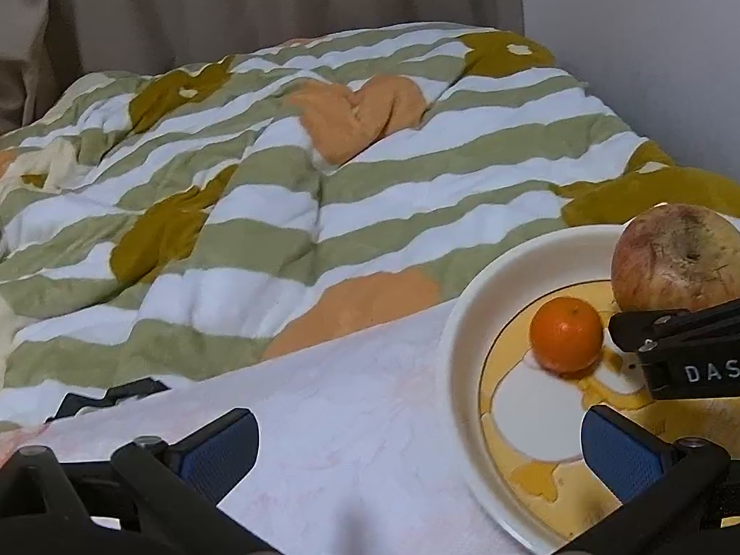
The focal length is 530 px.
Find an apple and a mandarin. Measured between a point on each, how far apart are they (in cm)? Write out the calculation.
Apple: pixel (683, 258), depth ≈ 21.0 cm
Mandarin: pixel (567, 335), depth ≈ 24.1 cm
Difference in the image plane ≈ 5.8 cm
Depth difference = 24.1 - 21.0 = 3.1 cm
Distance = sqrt(difference in the image plane^2 + depth difference^2) = sqrt(5.8^2 + 3.1^2) = 6.6 cm
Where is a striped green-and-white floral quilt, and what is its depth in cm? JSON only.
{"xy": [209, 212], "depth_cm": 61.2}
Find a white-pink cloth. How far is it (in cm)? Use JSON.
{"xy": [337, 424], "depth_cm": 24.9}
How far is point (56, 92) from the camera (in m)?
0.972
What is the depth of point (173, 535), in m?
0.068
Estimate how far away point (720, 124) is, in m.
0.738
